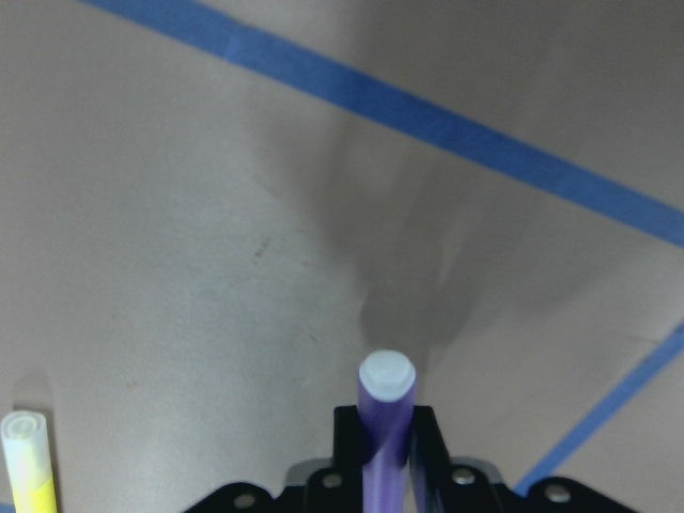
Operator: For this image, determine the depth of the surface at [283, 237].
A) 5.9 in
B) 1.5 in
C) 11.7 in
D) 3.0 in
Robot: A
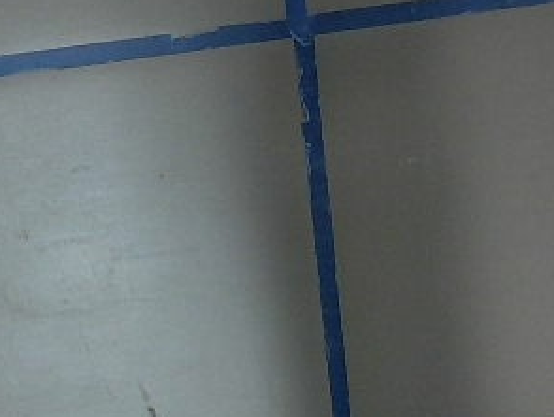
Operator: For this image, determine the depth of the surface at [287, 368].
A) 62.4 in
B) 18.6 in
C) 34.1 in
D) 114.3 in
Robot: B
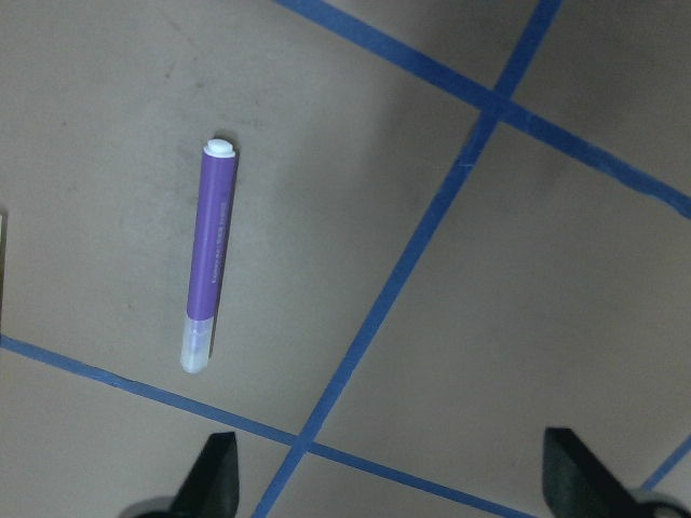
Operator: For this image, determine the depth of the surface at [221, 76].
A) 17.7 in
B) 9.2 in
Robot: B
